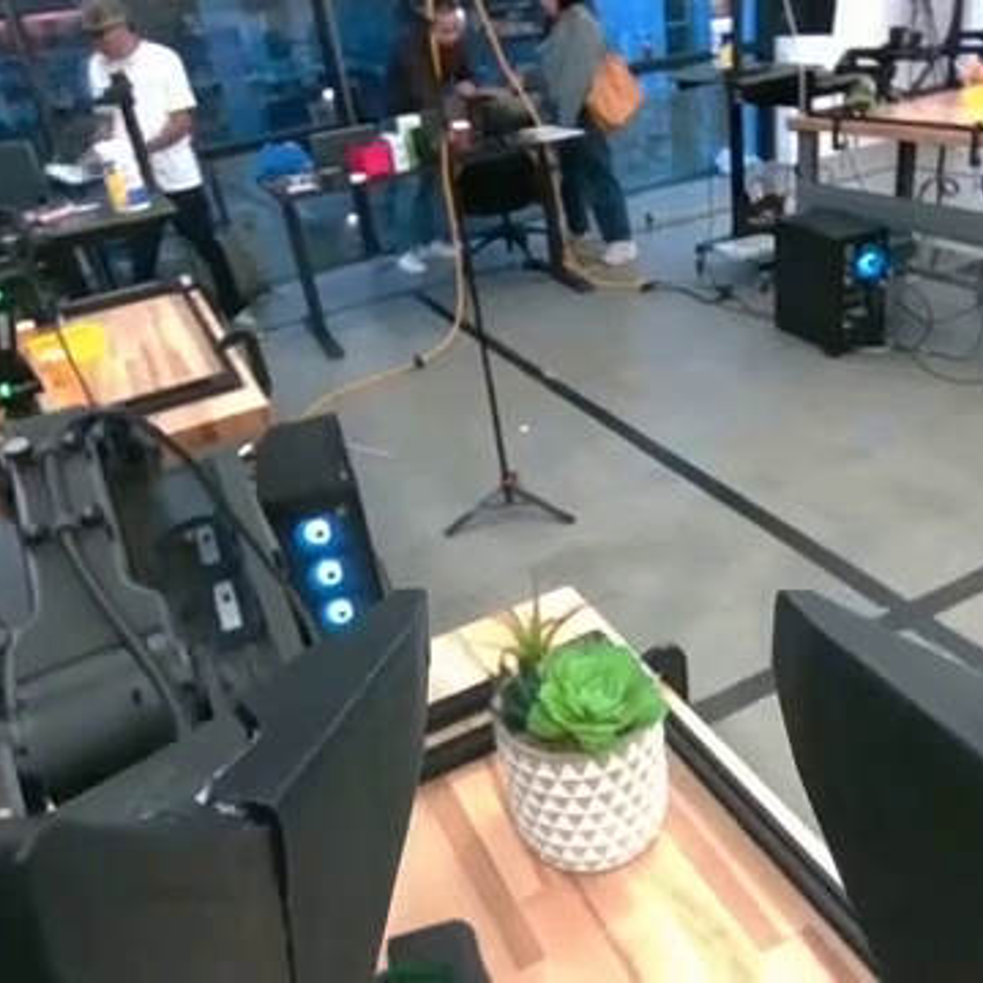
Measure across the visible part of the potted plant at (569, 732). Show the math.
Real size ~ 12.5 cm
Opposite edges: (495, 735), (661, 729)
Apparent size = sqrt((661 - 495)**2 + (735 - 729)**2) = 166 px
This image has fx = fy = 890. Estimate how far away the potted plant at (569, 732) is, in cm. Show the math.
Distance = focal length * real size / apparent size = 890 * 12.5 / 166 = 67.0 cm
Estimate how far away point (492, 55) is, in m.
4.601
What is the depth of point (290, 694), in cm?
7.6
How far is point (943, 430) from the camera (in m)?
3.043
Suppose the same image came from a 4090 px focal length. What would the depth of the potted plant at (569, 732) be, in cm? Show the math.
Distance = focal length * real size / apparent size = 4090 * 12.5 / 166 = 308.0 cm
